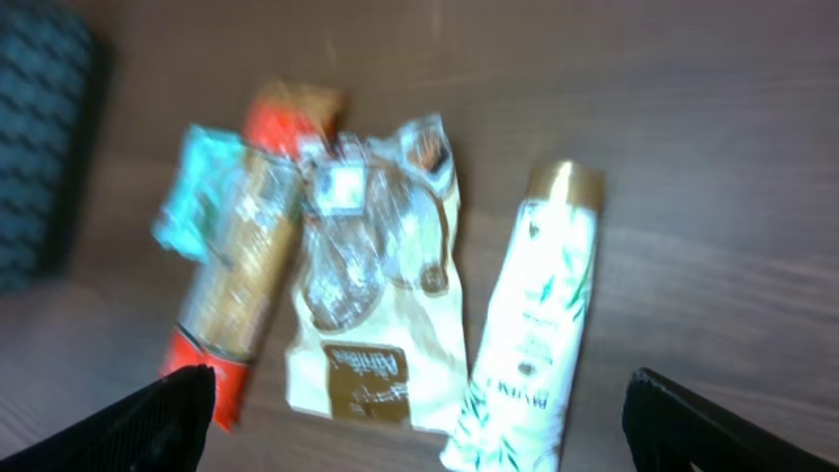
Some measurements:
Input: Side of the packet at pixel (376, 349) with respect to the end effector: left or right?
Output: Left
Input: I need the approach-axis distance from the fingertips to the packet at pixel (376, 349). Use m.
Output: Around 0.186 meters
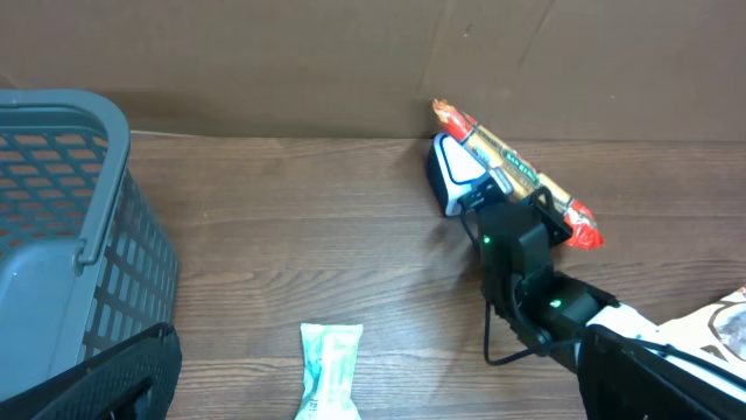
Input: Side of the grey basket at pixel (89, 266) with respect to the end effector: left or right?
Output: Left
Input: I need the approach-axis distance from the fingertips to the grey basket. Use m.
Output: Around 0.175 meters
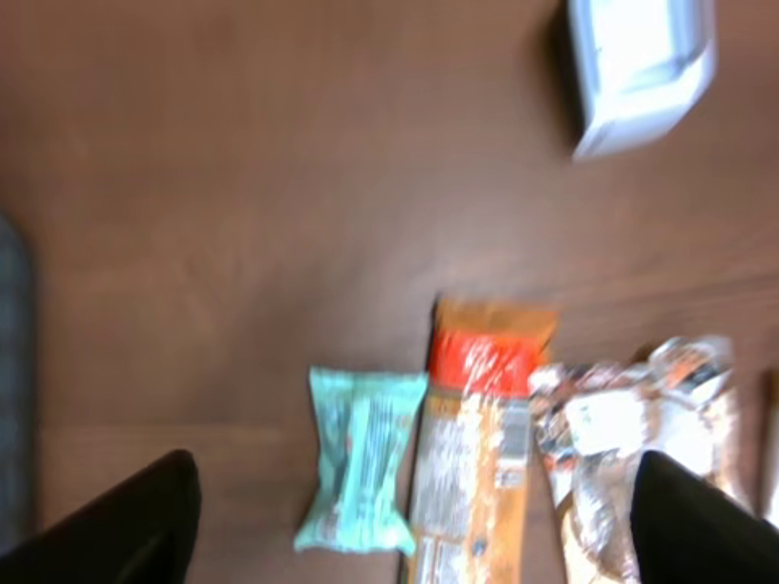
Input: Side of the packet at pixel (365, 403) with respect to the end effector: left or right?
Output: Left
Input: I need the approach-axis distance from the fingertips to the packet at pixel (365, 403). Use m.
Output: Around 0.234 meters
